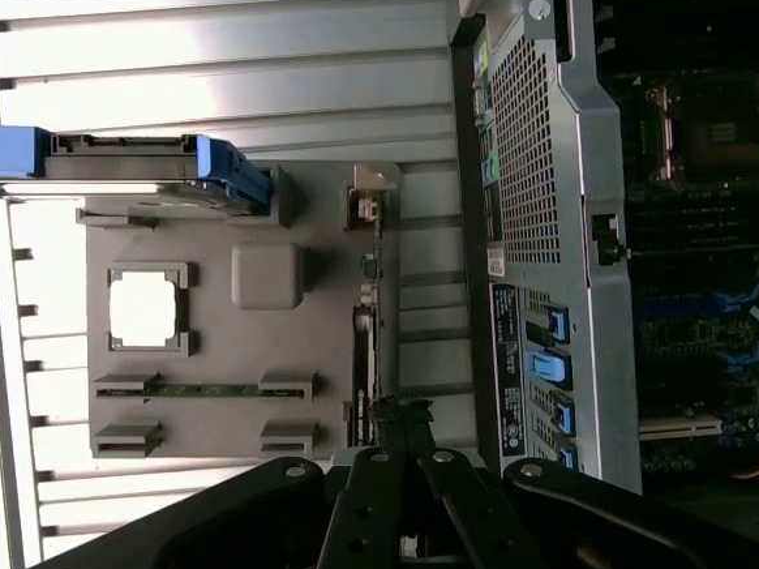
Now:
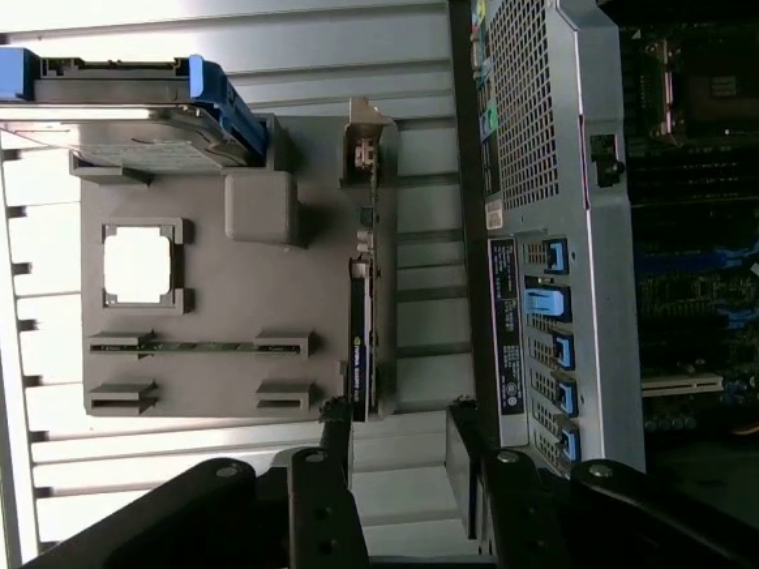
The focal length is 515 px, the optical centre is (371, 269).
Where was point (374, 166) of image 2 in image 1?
[378, 219]
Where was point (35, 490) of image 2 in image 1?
[41, 528]
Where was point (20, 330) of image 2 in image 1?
[26, 371]
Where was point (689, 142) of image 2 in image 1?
[688, 188]
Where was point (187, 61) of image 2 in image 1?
[194, 139]
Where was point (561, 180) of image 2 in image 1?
[562, 250]
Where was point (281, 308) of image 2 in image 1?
[284, 350]
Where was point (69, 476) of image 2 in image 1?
[75, 515]
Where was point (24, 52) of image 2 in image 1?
[35, 130]
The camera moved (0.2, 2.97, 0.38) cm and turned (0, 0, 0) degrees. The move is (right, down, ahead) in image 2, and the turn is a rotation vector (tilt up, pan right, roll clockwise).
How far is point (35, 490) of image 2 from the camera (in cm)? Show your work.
Same point in image 1: (41, 528)
Lens distortion: small
Without the rotation = (41, 528) rotated by (0, 0, 0) degrees = (41, 528)
Parallax in y = 528 - 490 = 38 px
Pixels from centre = 528 - 269 = 259 px
Depth = (focal length * move down - pixels from centre * move ahead) / parallax = (515 * 2.97 - 259 * 0.38) / 38 = (1529.55 - 98.42) / 38 = 1431.13 / 38 = 37.7 cm
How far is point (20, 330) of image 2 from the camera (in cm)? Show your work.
Same point in image 1: (26, 371)
Lens distortion: small
Without the rotation = (26, 371) rotated by (0, 0, 0) degrees = (26, 371)
Parallax in y = 371 - 330 = 41 px
Pixels from centre = 371 - 269 = 102 px
Depth = (focal length * move down - pixels from centre * move ahead) / parallax = (515 * 2.97 - 102 * 0.38) / 41 = (1529.55 - 38.76) / 41 = 1490.79 / 41 = 36.4 cm
